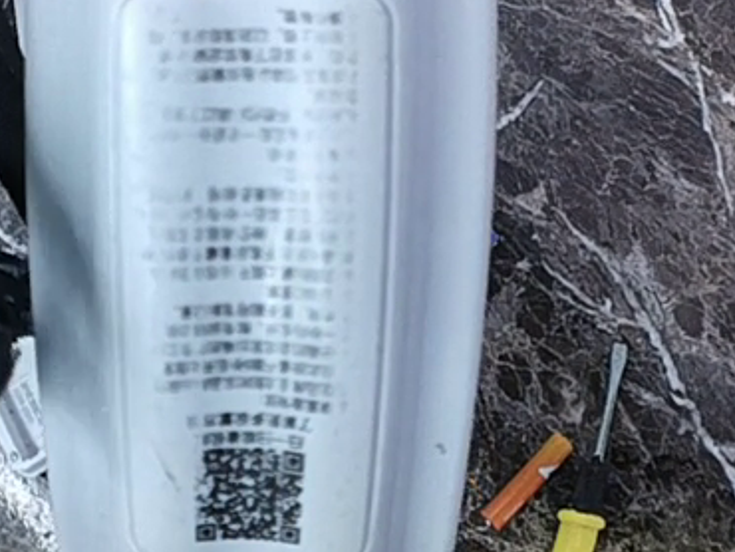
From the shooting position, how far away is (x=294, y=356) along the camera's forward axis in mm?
62

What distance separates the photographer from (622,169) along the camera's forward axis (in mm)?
292

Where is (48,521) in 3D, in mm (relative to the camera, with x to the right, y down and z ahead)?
(-130, 103, 248)

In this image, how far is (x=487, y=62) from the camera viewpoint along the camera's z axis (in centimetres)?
6.7

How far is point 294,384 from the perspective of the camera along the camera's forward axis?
0.062 meters

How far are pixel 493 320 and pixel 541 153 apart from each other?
0.260 feet

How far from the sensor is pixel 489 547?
0.247m

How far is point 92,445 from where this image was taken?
63 millimetres

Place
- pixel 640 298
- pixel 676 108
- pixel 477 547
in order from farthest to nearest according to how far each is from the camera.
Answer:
pixel 676 108, pixel 640 298, pixel 477 547

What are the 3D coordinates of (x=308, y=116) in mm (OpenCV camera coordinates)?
(-5, -14, 59)

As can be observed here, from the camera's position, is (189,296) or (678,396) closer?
(189,296)

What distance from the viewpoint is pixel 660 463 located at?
255 millimetres

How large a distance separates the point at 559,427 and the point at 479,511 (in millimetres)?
45

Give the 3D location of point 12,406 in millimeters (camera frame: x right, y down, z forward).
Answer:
(-149, 55, 256)

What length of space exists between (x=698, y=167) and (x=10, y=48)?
29.0 cm

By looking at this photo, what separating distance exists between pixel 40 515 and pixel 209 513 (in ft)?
0.767

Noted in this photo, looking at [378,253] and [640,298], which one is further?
[640,298]

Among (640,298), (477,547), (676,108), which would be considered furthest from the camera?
(676,108)

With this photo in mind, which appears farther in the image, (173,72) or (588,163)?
(588,163)

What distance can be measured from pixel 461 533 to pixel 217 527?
0.206m

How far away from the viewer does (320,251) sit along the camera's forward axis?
6.0 centimetres

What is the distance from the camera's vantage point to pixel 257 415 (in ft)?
0.203
